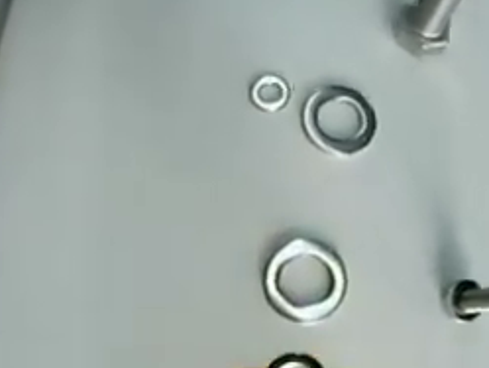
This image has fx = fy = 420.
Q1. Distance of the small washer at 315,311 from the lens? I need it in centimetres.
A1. 16.8cm

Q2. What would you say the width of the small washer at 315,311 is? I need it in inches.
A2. 1.3in

